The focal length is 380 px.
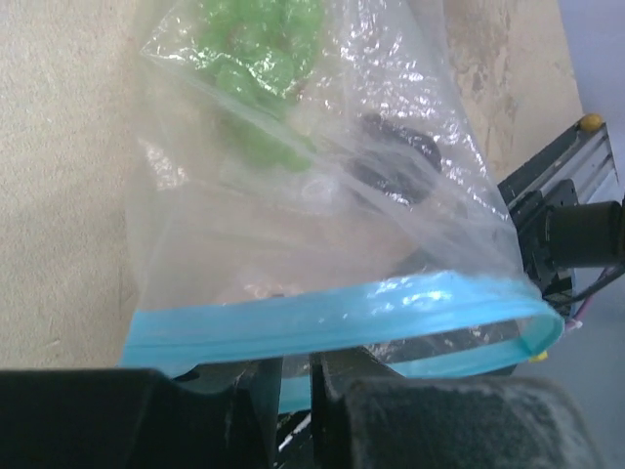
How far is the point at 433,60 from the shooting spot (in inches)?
11.79

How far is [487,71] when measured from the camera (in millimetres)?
363

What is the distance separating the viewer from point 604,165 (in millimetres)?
557

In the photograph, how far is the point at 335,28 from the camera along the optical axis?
248 mm

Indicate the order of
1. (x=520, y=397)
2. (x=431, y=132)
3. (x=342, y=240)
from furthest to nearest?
(x=431, y=132)
(x=342, y=240)
(x=520, y=397)

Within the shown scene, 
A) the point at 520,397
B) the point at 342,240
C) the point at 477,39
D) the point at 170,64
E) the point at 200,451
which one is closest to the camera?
the point at 520,397

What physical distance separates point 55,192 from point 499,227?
294 millimetres

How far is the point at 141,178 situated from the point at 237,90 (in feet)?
0.232

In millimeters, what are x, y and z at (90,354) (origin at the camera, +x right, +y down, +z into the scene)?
(-88, 45, 145)

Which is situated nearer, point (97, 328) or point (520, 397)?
point (520, 397)

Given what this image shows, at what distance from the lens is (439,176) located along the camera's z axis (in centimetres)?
28.2

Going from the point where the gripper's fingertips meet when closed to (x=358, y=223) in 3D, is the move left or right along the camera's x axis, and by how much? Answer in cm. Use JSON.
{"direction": "right", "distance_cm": 3.4}

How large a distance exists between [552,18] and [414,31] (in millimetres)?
322

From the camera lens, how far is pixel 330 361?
0.273ft

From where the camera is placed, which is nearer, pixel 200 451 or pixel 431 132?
pixel 200 451

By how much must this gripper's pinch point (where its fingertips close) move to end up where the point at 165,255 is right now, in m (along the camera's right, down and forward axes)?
(-0.059, -0.017, 0.019)

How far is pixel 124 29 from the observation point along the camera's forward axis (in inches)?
6.35

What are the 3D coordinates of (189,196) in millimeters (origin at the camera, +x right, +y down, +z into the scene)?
(-60, -19, 180)

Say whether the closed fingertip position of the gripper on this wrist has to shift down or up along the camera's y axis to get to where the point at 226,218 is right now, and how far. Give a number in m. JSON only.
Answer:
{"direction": "up", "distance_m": 0.035}

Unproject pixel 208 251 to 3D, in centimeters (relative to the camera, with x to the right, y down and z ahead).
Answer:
(-5.1, 0.6, 17.8)

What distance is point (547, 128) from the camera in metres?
0.445

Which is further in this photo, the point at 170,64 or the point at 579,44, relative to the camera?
the point at 579,44

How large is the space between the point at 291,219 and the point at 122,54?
0.358 ft

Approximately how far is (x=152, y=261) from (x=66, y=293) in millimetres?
34

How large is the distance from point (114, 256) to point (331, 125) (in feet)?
0.485

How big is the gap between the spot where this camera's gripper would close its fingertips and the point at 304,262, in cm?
6.0

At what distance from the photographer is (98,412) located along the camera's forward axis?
31 millimetres
